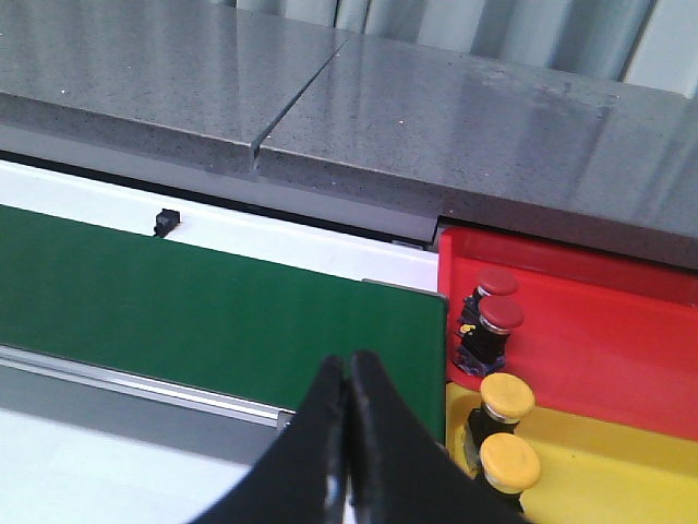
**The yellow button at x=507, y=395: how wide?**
3.6 centimeters.

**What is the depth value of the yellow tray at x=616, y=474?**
42.4 centimeters.

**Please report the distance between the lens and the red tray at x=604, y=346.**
54.4 centimeters.

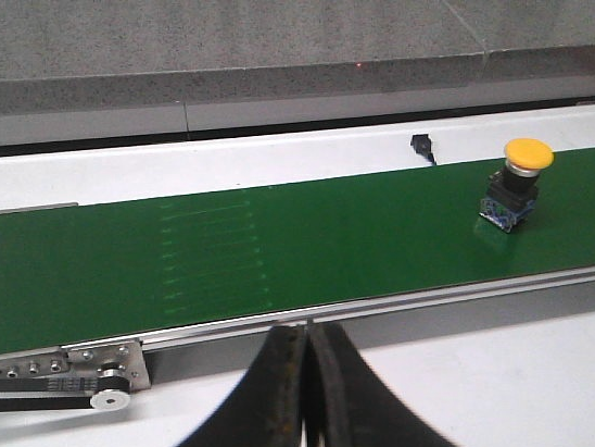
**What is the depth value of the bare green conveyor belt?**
42.1 centimeters.

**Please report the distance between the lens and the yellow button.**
41.3 centimeters.

